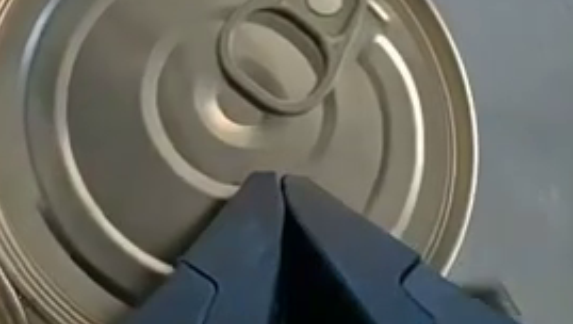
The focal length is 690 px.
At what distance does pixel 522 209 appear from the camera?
1291 mm

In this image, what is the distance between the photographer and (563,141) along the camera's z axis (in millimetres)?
1353

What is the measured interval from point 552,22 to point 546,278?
49.9 cm

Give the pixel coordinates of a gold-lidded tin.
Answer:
[218, 107]

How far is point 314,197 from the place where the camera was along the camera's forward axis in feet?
0.32

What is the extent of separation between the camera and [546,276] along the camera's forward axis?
1281 millimetres

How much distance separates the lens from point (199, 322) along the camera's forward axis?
6.4 cm

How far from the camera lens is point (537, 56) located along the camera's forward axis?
4.507 ft

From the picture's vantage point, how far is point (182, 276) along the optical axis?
0.239 ft

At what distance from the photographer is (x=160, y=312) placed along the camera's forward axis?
0.216 ft

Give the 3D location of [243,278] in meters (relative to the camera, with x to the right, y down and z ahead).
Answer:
(-0.005, 0.012, 0.073)

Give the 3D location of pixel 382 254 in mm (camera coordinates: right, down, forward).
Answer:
(10, 10, 80)
